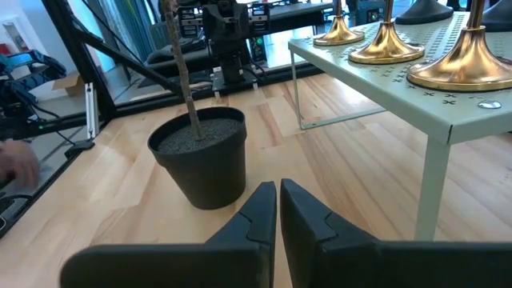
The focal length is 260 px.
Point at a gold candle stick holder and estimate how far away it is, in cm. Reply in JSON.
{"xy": [468, 70], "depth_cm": 16.0}
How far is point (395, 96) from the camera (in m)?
0.173
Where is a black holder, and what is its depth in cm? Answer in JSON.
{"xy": [427, 11], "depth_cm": 34.3}
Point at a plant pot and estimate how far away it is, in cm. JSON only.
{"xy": [206, 170], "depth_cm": 28.6}
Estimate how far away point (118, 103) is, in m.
0.753
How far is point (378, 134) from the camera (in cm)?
41.3
